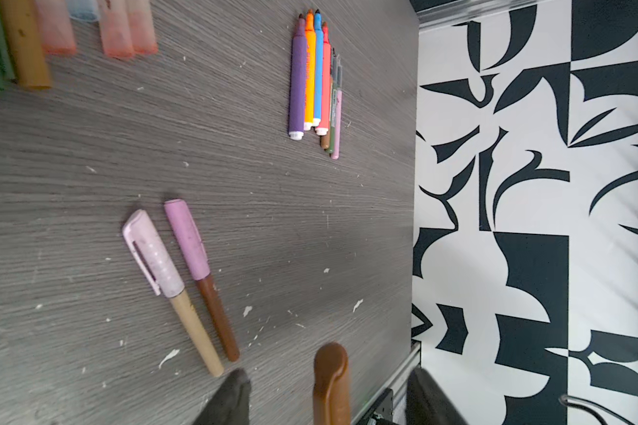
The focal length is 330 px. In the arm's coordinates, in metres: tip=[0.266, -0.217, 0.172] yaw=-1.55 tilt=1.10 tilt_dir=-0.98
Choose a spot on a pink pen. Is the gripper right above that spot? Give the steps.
Pink pen: pixel (150, 253)
Going straight down, the gripper lands at: (64, 310)
Offset right in the image ≈ 0.040 m
Offset up in the image ≈ 0.026 m
Image right, in the arm's axes = (cos(yaw), sin(yaw)) = (cos(-1.55), sin(-1.55)) = (0.021, -1.000)
Image up, in the arm's axes = (-sin(yaw), cos(yaw)) = (1.000, 0.021)
Move = offset right × image right + offset up × image up = 0.040 × (0.021, -1.000) + 0.026 × (1.000, 0.021) = (0.027, -0.039) m
Goal = tip + move = (0.266, -0.217) + (0.027, -0.039) = (0.293, -0.256) m
Distance to move = √(0.027² + (-0.039)²) = 0.047 m
Lined up (within 0.02 m)? 0.047 ≥ 0.02, so no
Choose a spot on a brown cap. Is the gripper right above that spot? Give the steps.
Brown cap: pixel (331, 421)
Going straight down, the gripper lands at: (64, 310)
Offset right in the image ≈ 0.027 m
Offset up in the image ≈ -0.026 m
Image right, in the arm's axes = (cos(yaw), sin(yaw)) = (cos(-1.55), sin(-1.55)) = (0.021, -1.000)
Image up, in the arm's axes = (-sin(yaw), cos(yaw)) = (1.000, 0.021)
Move = offset right × image right + offset up × image up = 0.027 × (0.021, -1.000) + (-0.026) × (1.000, 0.021) = (-0.025, -0.028) m
Goal = tip + move = (0.266, -0.217) + (-0.025, -0.028) = (0.241, -0.245) m
Distance to move = √((-0.025)² + (-0.028)²) = 0.038 m
Lined up (within 0.02 m)? 0.038 ≥ 0.02, so no
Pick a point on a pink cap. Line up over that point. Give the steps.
Pink cap: pixel (175, 206)
Going straight down, the gripper lands at: (64, 310)
Offset right in the image ≈ 0.056 m
Offset up in the image ≈ 0.054 m
Image right, in the arm's axes = (cos(yaw), sin(yaw)) = (cos(-1.55), sin(-1.55)) = (0.021, -1.000)
Image up, in the arm's axes = (-sin(yaw), cos(yaw)) = (1.000, 0.021)
Move = offset right × image right + offset up × image up = 0.056 × (0.021, -1.000) + 0.054 × (1.000, 0.021) = (0.055, -0.055) m
Goal = tip + move = (0.266, -0.217) + (0.055, -0.055) = (0.321, -0.272) m
Distance to move = √(0.055² + (-0.055)²) = 0.078 m
Lined up to begin with (within 0.02 m)? 0.078 ≥ 0.02, so no
